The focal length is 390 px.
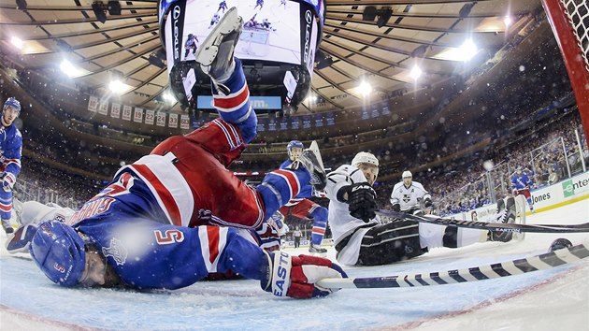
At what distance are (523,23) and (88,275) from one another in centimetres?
1290

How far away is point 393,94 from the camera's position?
59.2ft

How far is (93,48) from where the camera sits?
38.8 feet

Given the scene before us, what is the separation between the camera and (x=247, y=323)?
102cm

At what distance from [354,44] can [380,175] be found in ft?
33.8

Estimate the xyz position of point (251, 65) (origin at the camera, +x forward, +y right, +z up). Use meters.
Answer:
(8.41, -0.94, 2.16)

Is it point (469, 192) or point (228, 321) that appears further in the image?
point (469, 192)

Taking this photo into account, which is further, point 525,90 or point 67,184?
point 67,184

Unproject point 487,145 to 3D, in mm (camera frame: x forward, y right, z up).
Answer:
(15453, 7702, 802)

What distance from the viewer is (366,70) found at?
13242 millimetres

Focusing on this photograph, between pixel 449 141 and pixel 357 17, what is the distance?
1047cm

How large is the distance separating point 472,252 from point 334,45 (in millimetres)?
9507

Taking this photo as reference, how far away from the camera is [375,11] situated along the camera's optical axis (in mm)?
9953

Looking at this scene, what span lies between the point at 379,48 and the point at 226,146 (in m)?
10.7

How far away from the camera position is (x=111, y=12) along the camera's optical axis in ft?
31.0

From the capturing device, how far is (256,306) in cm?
128

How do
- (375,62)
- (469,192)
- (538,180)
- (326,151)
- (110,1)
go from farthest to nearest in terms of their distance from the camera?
(326,151) → (375,62) → (469,192) → (110,1) → (538,180)

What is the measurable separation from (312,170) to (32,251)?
141 centimetres

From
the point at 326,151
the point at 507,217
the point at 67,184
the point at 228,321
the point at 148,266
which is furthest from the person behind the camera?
the point at 326,151

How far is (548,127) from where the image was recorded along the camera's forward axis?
1142cm

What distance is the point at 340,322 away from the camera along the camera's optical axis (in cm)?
97

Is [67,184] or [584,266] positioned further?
[67,184]

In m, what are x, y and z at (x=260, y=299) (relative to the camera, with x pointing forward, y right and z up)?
(1.43, -0.13, -0.49)
